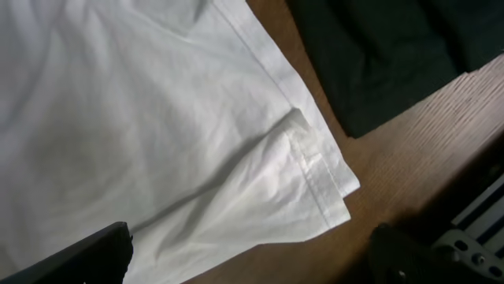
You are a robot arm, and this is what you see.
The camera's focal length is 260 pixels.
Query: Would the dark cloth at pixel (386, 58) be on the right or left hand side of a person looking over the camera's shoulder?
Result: right
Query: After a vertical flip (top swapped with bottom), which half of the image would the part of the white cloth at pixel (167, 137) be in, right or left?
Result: left
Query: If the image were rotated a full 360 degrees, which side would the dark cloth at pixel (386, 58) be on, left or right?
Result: right
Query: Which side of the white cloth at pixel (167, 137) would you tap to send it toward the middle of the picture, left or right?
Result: left
